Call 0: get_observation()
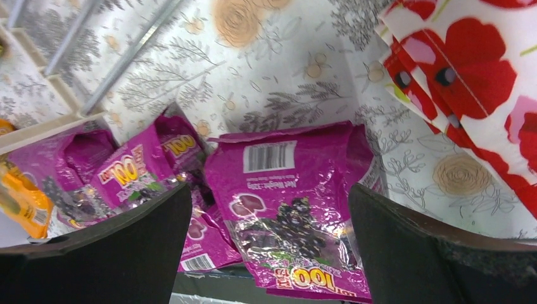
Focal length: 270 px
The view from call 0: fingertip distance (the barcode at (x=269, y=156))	5.9 centimetres
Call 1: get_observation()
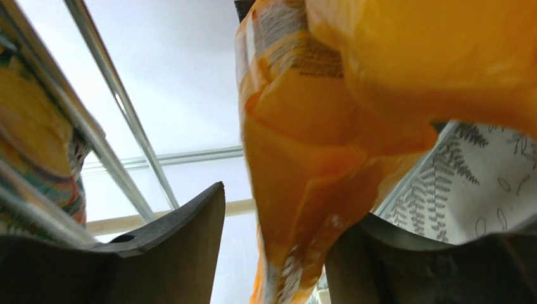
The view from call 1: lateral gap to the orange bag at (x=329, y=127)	1.5 centimetres right
